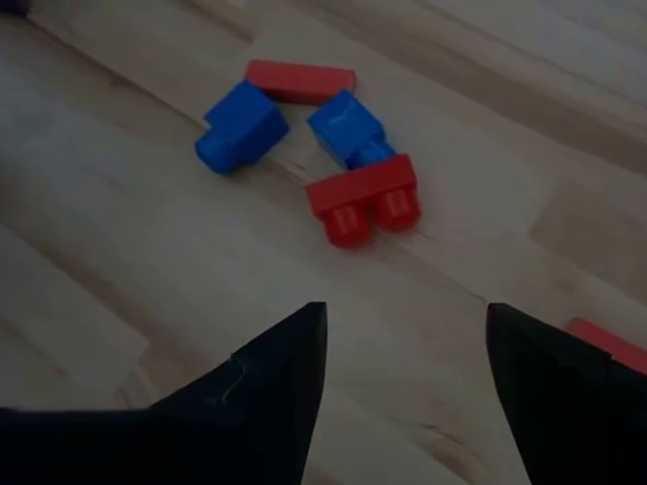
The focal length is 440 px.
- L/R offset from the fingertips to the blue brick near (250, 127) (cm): 8.6 left
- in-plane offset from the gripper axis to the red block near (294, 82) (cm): 6.2 left and 5.4 up
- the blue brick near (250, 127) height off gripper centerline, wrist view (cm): 2.8 up
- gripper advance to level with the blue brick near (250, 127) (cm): 18.7
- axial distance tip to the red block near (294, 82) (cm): 22.2
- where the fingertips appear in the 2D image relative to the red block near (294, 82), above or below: below
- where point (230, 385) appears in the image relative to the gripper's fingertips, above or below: below
